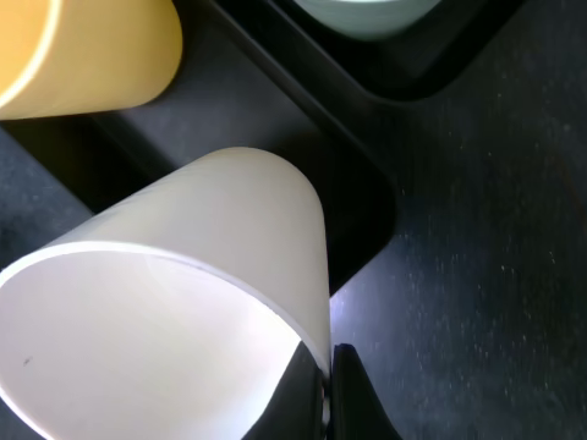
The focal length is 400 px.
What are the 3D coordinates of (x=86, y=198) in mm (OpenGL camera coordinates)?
(-99, 10, -201)

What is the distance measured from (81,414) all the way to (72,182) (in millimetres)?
126

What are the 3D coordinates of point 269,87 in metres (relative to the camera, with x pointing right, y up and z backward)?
(-0.010, 0.058, -0.175)

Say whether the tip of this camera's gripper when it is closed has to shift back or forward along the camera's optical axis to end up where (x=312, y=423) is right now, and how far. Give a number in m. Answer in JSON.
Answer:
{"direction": "back", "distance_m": 0.030}

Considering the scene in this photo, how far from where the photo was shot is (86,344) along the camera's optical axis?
0.381ft

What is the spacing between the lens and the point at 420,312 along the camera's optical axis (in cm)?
18.8

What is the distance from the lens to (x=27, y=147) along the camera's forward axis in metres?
0.200

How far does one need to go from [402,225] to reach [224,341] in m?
0.093

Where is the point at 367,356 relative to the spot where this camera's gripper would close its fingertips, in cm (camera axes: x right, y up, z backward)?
(2.9, -3.3, -10.1)

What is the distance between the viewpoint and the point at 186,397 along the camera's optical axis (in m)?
0.125

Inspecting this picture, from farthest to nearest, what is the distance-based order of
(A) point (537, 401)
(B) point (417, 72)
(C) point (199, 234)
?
(A) point (537, 401) > (B) point (417, 72) > (C) point (199, 234)

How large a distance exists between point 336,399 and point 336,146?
0.123 metres

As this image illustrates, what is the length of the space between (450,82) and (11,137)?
0.204m

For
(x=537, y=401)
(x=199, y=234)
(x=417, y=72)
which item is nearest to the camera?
(x=199, y=234)

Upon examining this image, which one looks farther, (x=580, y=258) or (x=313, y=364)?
(x=580, y=258)

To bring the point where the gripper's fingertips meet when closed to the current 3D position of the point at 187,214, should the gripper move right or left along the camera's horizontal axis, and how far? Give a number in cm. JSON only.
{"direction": "left", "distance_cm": 3.1}

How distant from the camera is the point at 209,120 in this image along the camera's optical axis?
0.183 m

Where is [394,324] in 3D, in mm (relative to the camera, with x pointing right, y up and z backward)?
(49, -51, -192)

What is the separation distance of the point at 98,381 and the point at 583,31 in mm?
211

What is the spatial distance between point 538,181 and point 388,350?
105 mm

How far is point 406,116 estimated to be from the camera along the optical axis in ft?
0.553

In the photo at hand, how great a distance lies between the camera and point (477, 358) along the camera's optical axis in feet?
0.621

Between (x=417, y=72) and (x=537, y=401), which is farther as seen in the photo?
(x=537, y=401)

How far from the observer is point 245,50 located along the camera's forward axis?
6.82 inches

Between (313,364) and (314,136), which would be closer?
(313,364)

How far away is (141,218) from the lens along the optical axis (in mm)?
85

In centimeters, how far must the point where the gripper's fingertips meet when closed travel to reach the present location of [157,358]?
6.1
